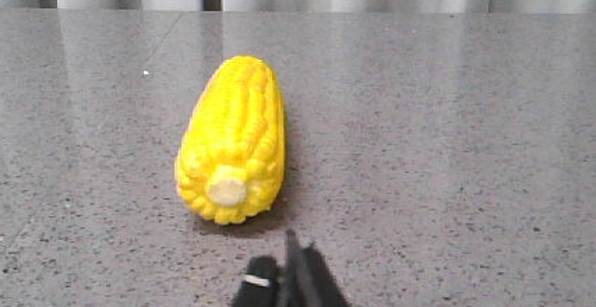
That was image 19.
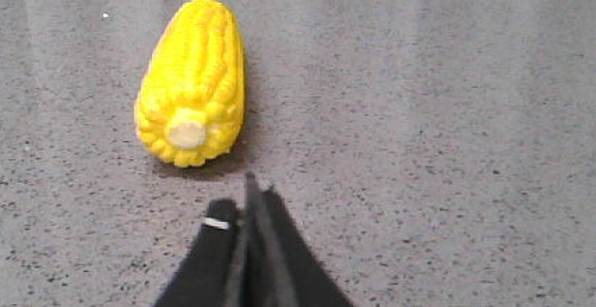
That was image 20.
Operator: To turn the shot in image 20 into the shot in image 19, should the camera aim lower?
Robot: No.
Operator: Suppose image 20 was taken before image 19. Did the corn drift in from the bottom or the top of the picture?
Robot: The top.
